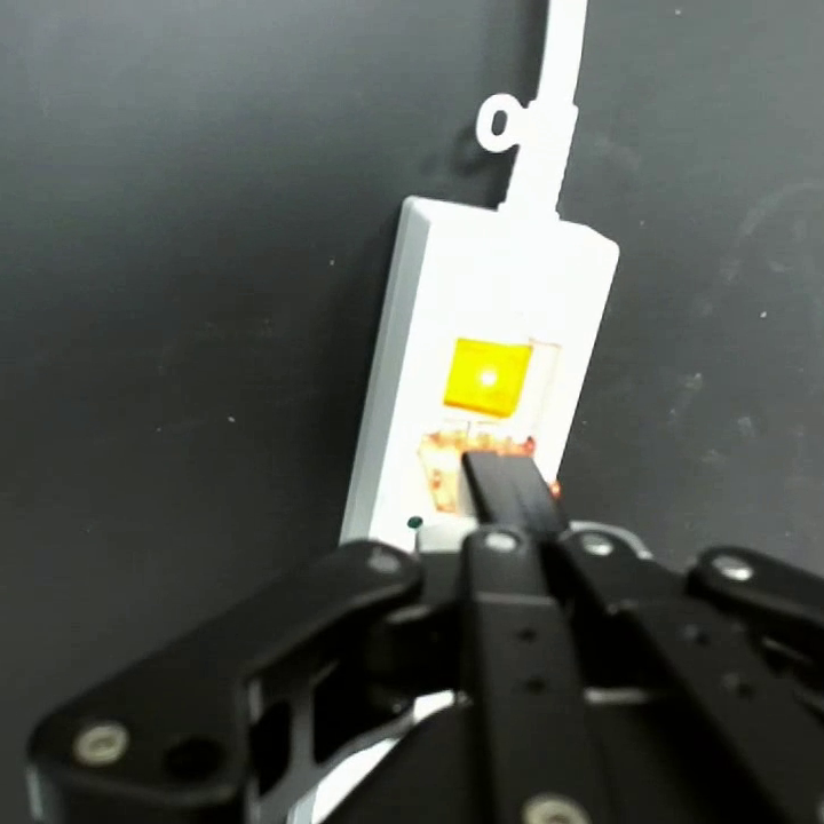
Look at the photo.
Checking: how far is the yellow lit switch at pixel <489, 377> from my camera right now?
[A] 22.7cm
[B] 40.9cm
[A] 22.7cm
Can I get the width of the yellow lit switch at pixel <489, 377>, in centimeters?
2.1cm
